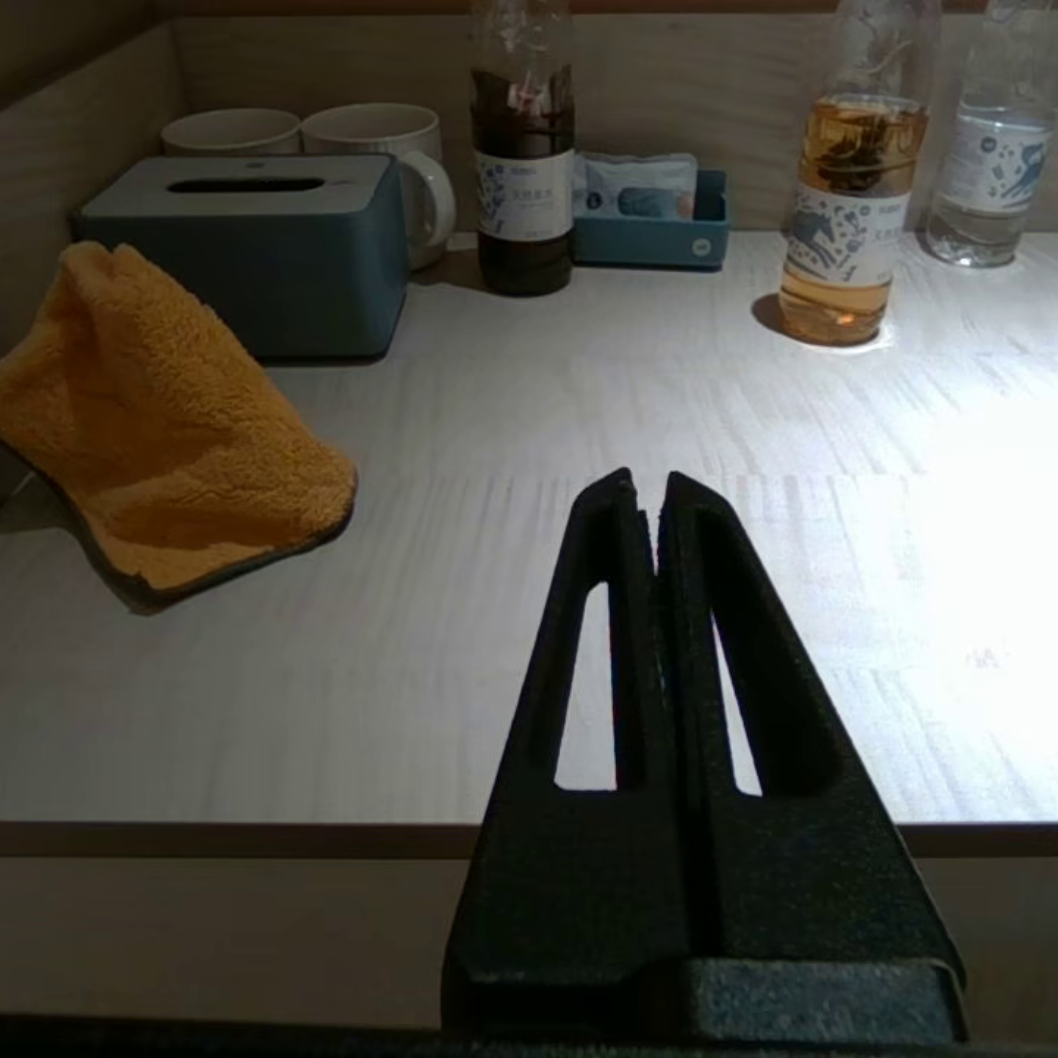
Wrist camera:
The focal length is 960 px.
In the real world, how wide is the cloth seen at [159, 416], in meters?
Probably around 0.15 m.
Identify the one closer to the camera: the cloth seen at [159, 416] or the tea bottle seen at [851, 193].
The cloth is nearer.
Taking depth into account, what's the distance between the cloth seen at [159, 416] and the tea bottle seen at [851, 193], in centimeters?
Looks like 37 cm.
